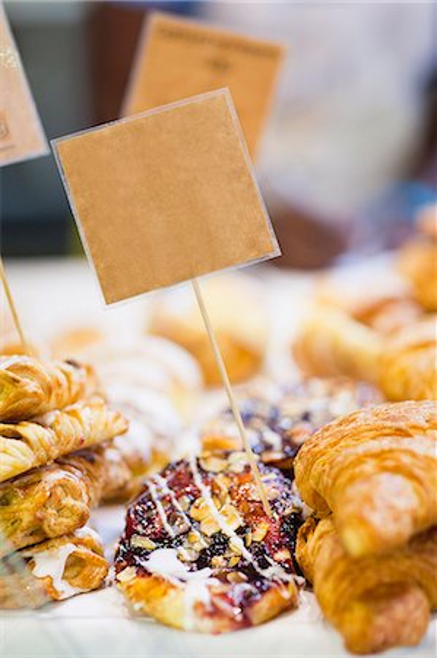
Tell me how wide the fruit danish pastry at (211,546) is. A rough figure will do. Approximately 92 mm.
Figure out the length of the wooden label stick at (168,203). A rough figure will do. Approximately 196 mm.
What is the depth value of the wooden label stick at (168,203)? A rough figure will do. Approximately 617 mm.
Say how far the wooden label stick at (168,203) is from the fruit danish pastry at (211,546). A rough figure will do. Approximately 162 mm.
